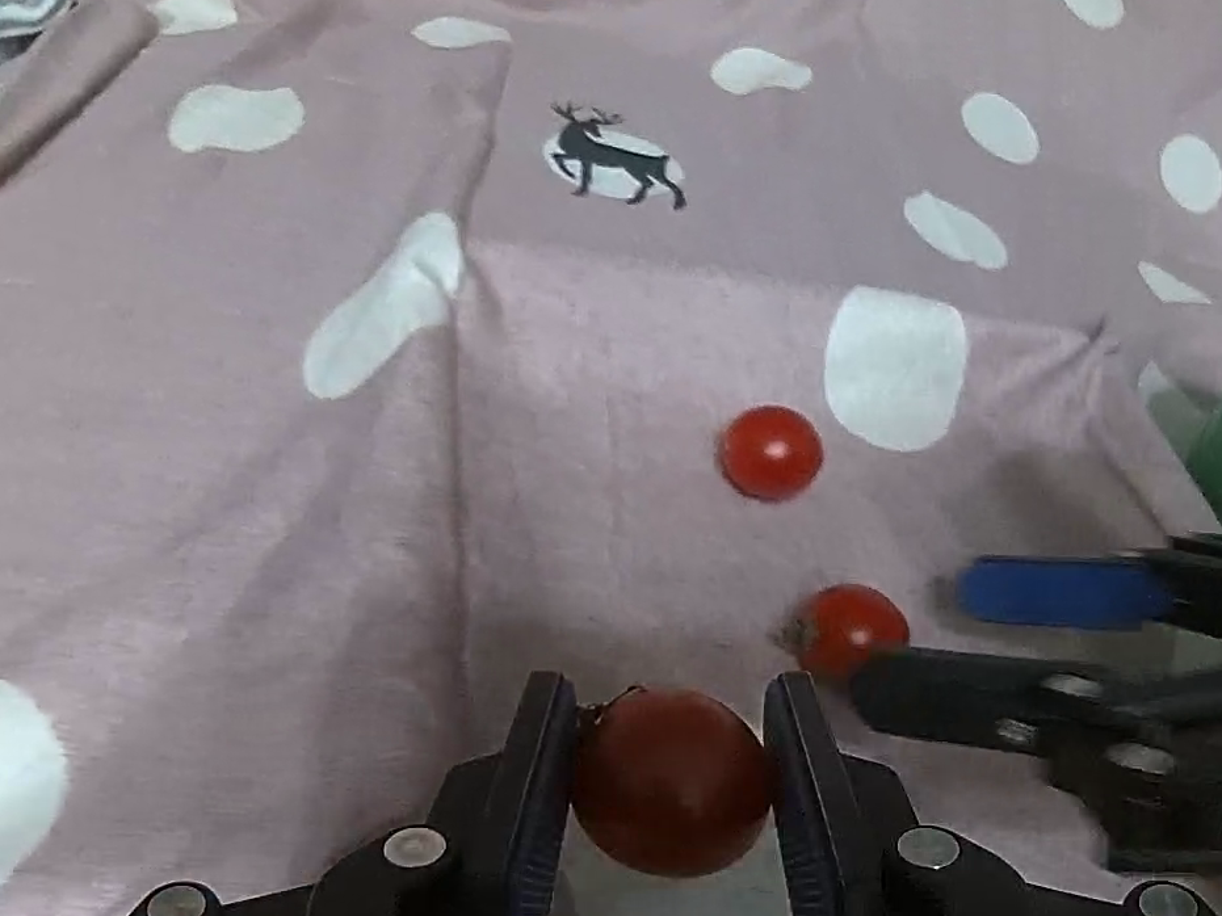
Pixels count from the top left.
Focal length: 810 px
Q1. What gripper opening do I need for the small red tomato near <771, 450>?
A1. 29 millimeters, roughly.

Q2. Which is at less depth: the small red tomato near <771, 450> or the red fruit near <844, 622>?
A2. The red fruit is closest.

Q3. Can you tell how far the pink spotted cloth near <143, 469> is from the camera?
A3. Depth: 191 millimeters.

